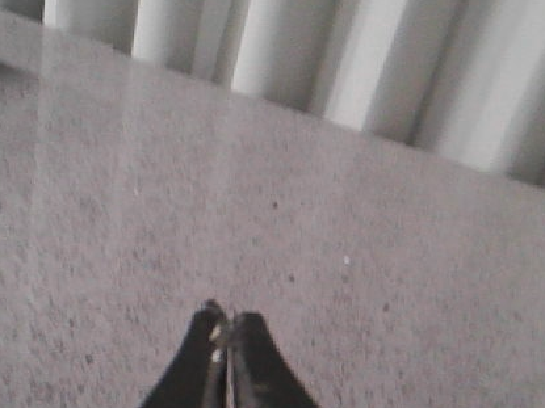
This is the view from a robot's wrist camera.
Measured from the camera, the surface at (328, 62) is 68 centimeters away.
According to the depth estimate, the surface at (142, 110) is 57 centimeters from the camera.
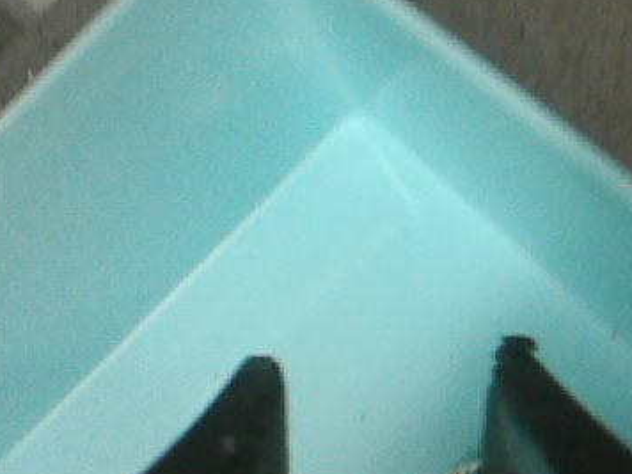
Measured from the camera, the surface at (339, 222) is 31 centimeters away.
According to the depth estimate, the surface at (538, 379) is 11 centimeters from the camera.
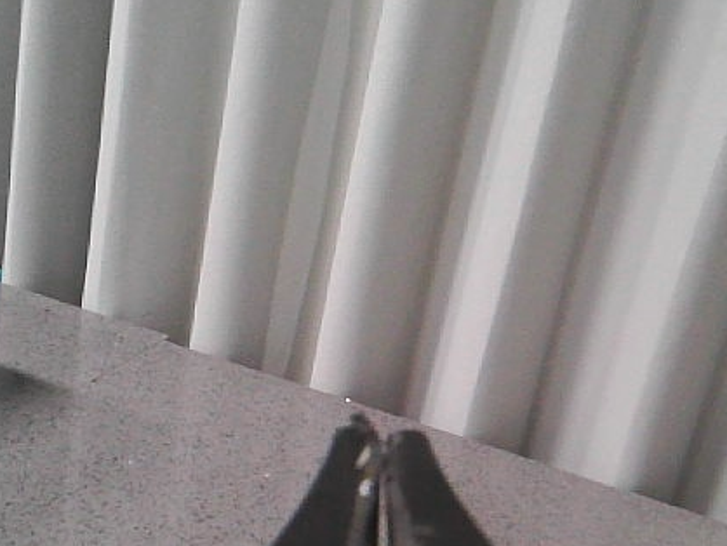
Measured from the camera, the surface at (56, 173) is 82 centimeters away.
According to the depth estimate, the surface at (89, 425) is 64 centimeters from the camera.
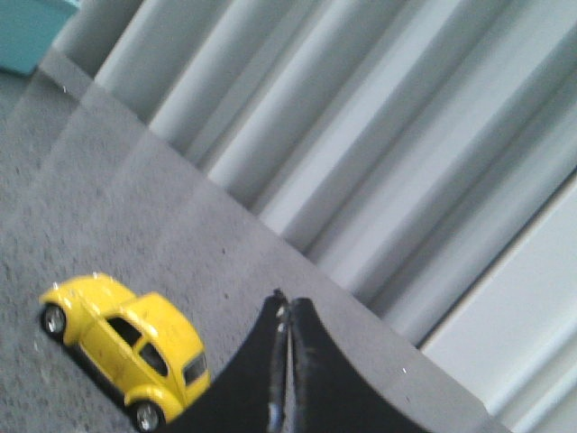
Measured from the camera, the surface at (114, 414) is 22 centimeters away.
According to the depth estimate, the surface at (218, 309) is 37 centimeters from the camera.
